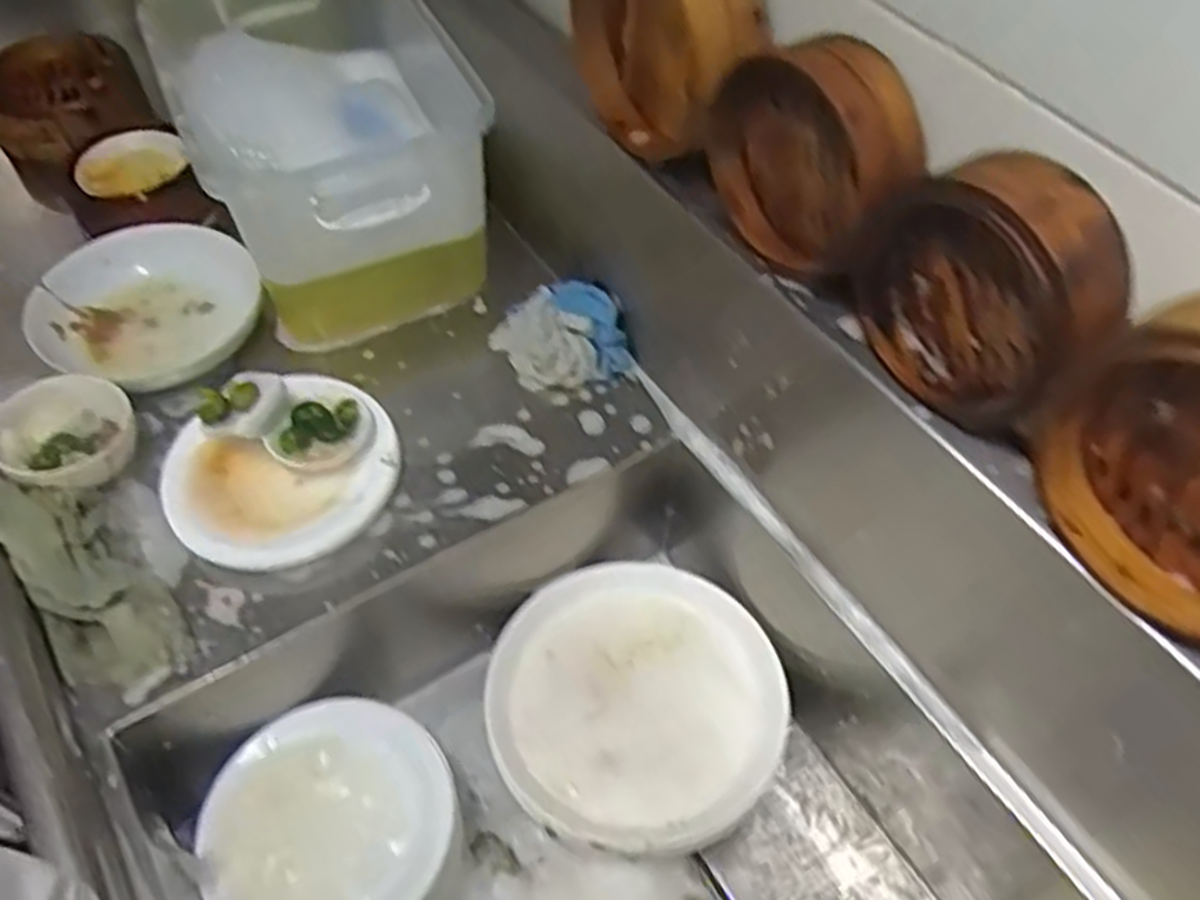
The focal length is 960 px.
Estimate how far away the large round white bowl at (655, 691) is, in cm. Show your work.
Opposite edges: (484, 709), (790, 709)
Real size ≈ 26.8 cm
Size in the image = 790 − 484 = 306 px
Distance from the camera = focal length × real size ÷ size in the image = 960 × 26.8 ÷ 306 = 84.1 cm
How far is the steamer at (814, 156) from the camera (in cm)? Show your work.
Opposite edges: (727, 211), (894, 65)
Real size ≈ 14.3 cm
Size in the image = √((894 − 727)² + (211 − 65)²) = 222 px
Distance from the camera = focal length × real size ÷ size in the image = 960 × 14.3 ÷ 222 = 61.8 cm
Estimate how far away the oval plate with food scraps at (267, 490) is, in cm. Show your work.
Opposite edges: (160, 468), (401, 468)
Real size ≈ 20.2 cm
Size in the image = 401 − 160 = 241 px
Distance from the camera = focal length × real size ÷ size in the image = 960 × 20.2 ÷ 241 = 80.5 cm
